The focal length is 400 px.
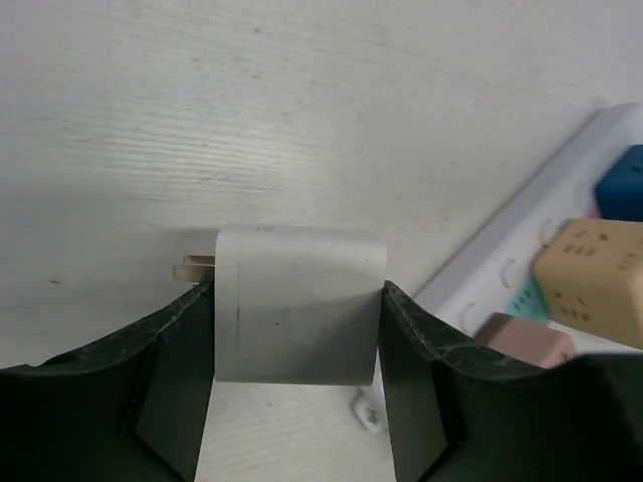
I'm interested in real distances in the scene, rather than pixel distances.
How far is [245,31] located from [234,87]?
0.089ft

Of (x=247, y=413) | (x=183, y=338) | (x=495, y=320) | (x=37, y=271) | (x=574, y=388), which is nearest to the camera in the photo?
(x=574, y=388)

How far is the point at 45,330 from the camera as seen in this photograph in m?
0.17

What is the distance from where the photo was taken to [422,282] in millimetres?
255

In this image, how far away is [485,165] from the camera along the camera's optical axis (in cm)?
26.7

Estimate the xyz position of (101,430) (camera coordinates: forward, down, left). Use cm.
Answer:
(6.3, 3.0, 3.4)

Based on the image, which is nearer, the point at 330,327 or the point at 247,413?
the point at 330,327

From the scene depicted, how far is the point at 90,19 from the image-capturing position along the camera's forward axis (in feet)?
0.52

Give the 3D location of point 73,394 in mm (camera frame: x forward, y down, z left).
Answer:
(55, 21, 34)

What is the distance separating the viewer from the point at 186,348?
101 mm

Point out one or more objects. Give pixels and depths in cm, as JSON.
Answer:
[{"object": "white plug", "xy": [302, 286], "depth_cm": 12.8}]

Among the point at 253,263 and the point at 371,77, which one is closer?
the point at 253,263

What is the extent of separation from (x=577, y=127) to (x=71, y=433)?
0.37 m

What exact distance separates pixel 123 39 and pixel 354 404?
226mm

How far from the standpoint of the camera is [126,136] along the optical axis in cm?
17.0

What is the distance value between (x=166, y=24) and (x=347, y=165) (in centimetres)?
11.0

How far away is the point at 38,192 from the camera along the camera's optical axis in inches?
6.22

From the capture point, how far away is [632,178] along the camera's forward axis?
10.28 inches
